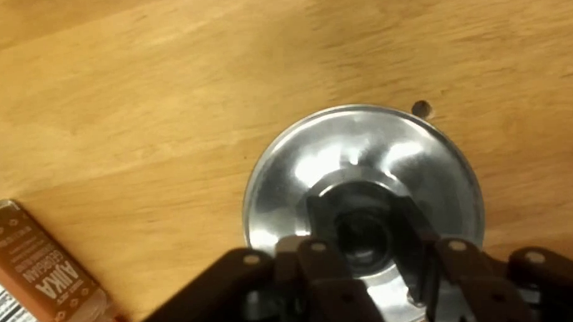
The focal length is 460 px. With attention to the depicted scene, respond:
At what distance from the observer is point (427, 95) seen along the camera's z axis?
224mm

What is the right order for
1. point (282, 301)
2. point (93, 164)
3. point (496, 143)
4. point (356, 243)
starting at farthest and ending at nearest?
point (93, 164) → point (496, 143) → point (356, 243) → point (282, 301)

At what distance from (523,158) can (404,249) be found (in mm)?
108

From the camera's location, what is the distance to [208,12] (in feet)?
0.733

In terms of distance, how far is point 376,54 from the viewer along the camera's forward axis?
22.1cm

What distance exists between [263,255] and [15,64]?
19.6 cm

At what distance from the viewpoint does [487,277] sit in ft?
0.349

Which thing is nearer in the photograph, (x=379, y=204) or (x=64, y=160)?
(x=379, y=204)

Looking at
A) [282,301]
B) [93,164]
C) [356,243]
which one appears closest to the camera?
[282,301]

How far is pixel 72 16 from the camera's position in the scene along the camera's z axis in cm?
23.1

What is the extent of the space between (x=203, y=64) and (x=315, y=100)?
0.059m

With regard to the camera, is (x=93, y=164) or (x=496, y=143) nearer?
(x=496, y=143)

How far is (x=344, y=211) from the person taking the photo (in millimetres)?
169

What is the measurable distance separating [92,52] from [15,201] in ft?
0.330

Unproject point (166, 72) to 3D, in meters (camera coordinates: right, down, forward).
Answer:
(-0.060, -0.045, 0.233)

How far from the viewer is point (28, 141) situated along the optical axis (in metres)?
0.251

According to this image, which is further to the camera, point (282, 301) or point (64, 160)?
point (64, 160)

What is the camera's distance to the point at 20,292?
0.228 meters

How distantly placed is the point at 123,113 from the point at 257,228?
0.345 feet

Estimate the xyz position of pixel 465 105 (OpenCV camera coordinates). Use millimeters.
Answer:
(86, -27, 223)

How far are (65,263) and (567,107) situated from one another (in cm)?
27.4

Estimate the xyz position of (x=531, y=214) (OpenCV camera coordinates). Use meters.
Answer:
(0.125, 0.027, 0.234)

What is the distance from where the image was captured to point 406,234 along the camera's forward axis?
0.504ft
